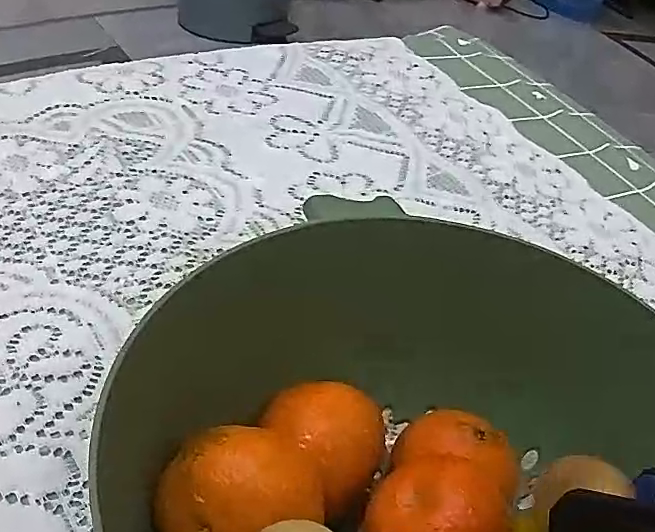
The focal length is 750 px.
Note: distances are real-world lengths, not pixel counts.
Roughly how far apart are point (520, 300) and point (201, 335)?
4.45 inches

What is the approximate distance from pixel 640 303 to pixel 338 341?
10.4cm

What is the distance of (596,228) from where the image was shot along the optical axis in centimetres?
43.1

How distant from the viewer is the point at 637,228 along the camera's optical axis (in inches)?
17.45

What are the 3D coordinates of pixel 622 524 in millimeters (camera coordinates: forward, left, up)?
(140, -62, -52)

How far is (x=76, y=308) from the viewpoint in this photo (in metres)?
0.301

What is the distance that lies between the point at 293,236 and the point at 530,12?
225.7cm

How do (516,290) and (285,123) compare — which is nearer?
(516,290)

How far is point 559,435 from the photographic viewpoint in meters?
0.261

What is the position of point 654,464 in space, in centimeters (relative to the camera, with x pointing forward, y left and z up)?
(23.2, -11.3, -6.5)

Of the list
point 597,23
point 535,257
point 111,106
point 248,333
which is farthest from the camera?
point 597,23

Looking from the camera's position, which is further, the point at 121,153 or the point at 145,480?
the point at 121,153

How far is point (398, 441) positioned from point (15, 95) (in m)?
0.339

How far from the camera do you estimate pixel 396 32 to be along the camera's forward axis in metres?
1.814

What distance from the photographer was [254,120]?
1.483 feet

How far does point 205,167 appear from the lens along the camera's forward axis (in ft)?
1.316

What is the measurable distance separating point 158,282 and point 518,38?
1.886m

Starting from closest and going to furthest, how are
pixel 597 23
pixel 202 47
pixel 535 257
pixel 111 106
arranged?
pixel 535 257 → pixel 111 106 → pixel 202 47 → pixel 597 23

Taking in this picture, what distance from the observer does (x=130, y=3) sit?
1615 mm

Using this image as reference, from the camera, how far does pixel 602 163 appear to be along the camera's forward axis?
0.507 metres

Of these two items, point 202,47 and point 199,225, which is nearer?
point 199,225

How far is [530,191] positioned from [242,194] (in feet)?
0.593

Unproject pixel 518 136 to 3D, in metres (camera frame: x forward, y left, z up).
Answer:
(0.508, -0.133, 0.093)
